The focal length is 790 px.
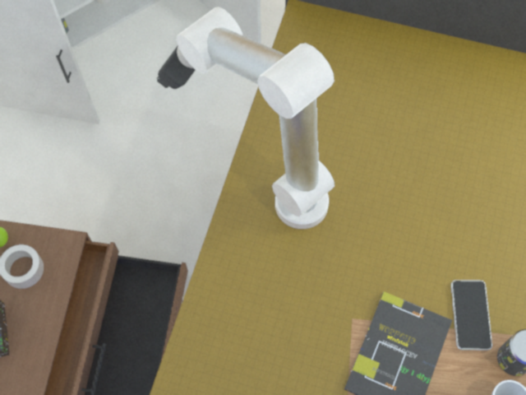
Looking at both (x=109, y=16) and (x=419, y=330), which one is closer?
(x=419, y=330)

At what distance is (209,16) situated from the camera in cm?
157.9

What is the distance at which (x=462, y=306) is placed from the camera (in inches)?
67.81

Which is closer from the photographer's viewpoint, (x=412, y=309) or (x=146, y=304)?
(x=412, y=309)

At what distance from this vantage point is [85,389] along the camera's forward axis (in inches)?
81.73

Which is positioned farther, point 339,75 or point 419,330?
point 339,75

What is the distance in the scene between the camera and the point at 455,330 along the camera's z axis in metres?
1.702

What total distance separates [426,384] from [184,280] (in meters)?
0.879

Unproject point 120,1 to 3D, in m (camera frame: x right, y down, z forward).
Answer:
(-0.556, -0.765, 3.083)

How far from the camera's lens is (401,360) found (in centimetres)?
167.1

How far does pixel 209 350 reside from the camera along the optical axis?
1695 mm

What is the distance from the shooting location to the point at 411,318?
1709 millimetres

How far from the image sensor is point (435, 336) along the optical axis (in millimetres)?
1691

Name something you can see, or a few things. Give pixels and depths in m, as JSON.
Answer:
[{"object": "book", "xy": [399, 350], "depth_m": 1.680}]

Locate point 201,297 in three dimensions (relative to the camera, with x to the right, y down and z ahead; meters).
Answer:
(-0.135, 0.221, 1.745)

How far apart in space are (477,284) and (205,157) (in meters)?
1.309

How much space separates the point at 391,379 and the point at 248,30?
5.414ft

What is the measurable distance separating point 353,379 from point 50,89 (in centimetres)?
158.8
